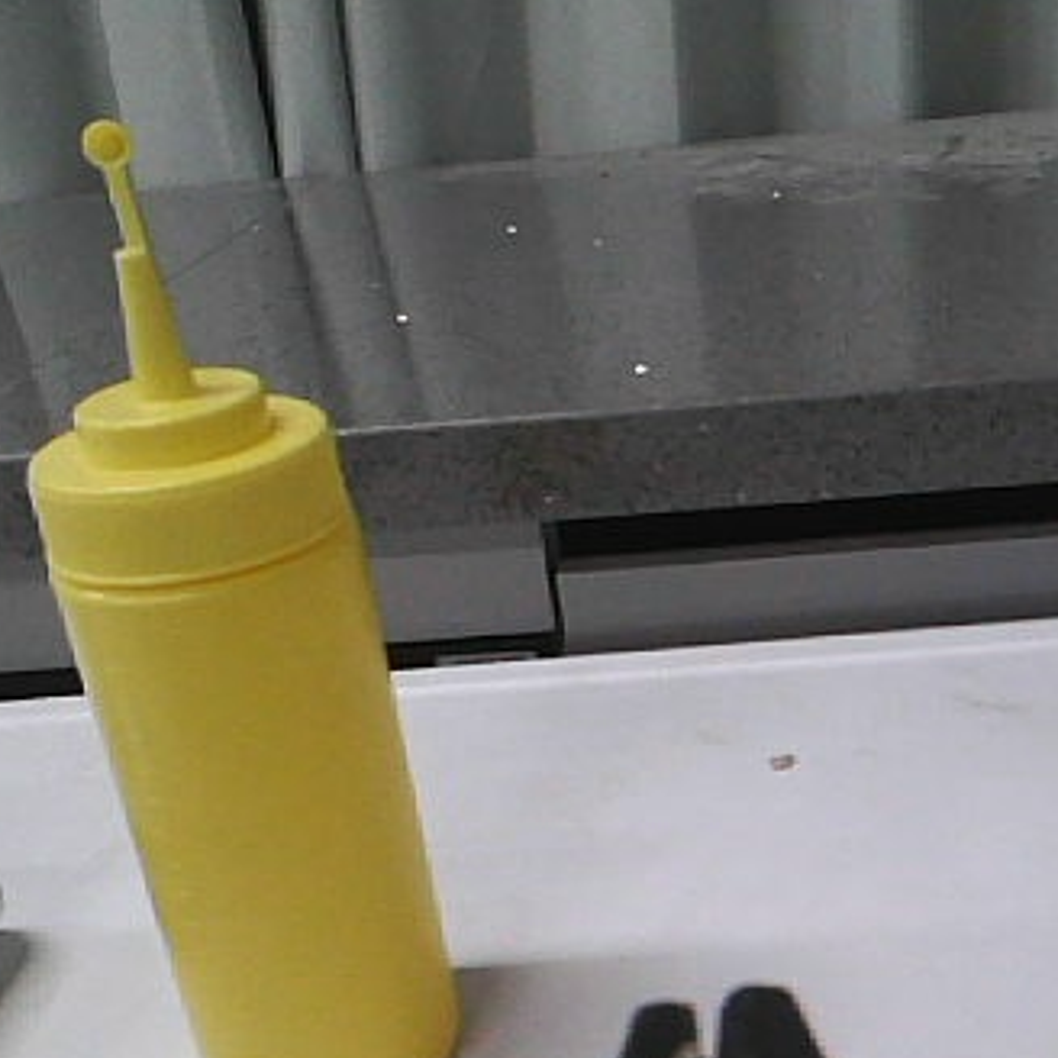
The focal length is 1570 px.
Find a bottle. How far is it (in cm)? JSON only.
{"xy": [211, 575], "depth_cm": 30.8}
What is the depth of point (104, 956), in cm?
44.4
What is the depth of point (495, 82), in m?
1.074
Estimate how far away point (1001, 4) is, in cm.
106.0
